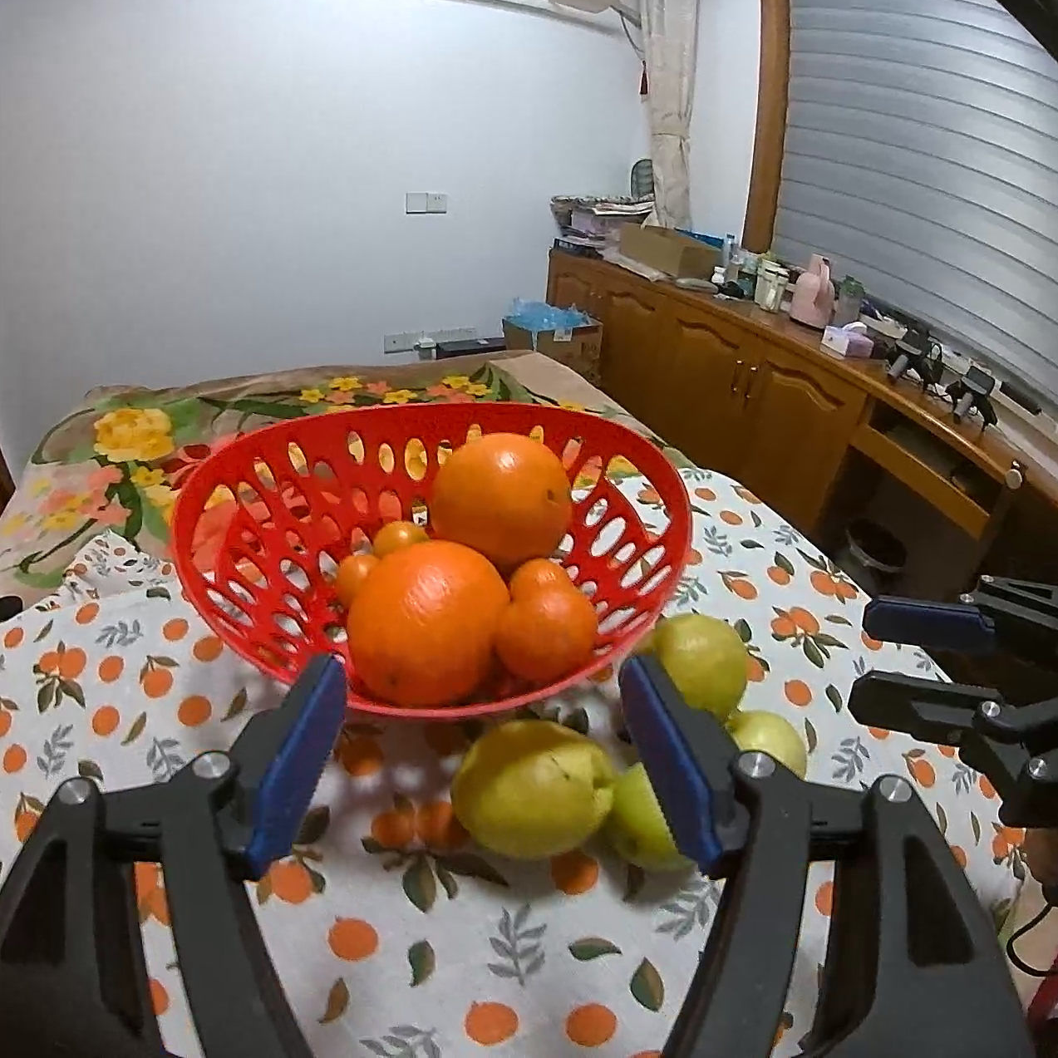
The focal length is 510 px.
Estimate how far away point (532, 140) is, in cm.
169.0
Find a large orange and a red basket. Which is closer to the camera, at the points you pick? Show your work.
Large orange: at (425, 617), depth ≈ 21.1 cm
Red basket: at (309, 489), depth ≈ 30.3 cm
Comparison: 21.1 < 30.3
Closer: large orange
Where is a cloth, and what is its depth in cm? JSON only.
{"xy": [410, 939], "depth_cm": 15.7}
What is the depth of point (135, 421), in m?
0.95
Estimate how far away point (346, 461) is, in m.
0.32
